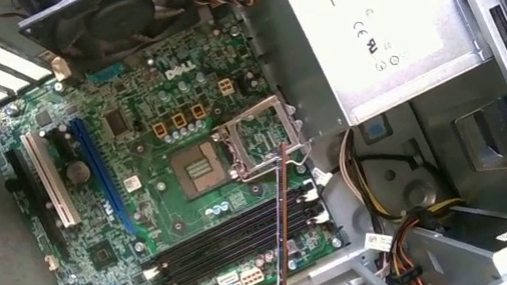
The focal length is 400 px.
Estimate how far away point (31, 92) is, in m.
0.343
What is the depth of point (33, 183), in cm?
34.2
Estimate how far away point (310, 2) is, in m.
0.200
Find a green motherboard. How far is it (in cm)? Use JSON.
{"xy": [143, 189], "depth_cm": 34.7}
